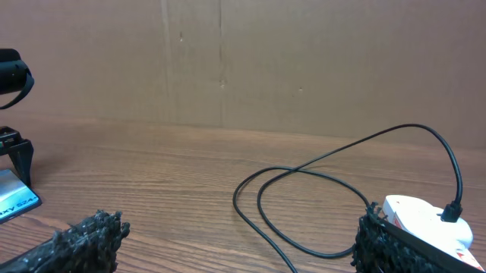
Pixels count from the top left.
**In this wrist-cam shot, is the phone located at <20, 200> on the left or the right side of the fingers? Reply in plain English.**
That's left.

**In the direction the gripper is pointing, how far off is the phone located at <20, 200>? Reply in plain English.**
Still 22.8 cm.

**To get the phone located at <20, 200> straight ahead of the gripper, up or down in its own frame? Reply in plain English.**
Shift down.

